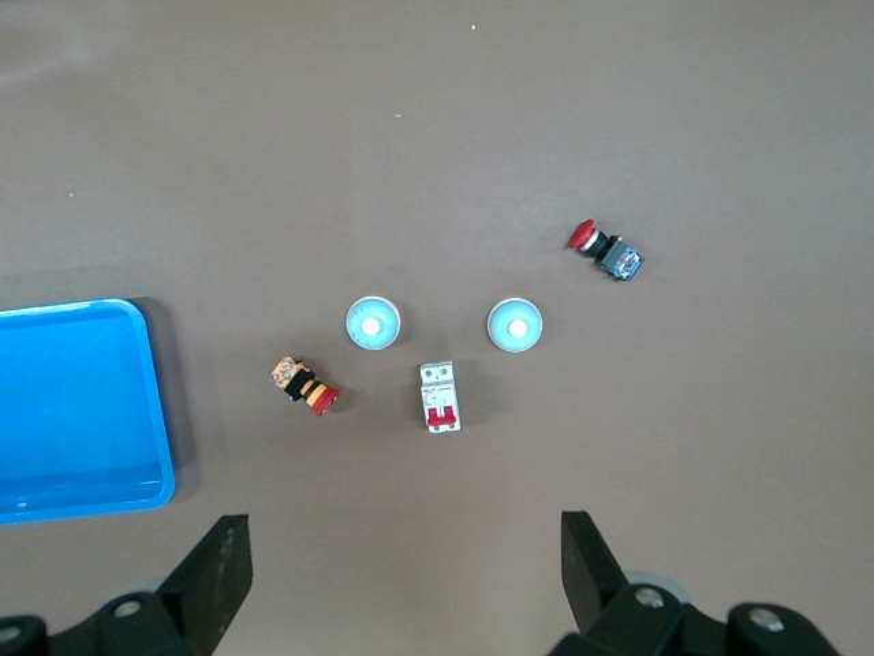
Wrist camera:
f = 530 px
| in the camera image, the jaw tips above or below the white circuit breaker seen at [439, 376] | below |
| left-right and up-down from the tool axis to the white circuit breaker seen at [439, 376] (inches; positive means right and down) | [0.5, 1.7] |
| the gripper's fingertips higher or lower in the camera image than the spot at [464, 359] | lower |
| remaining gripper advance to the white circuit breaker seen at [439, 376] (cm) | 43.0 |
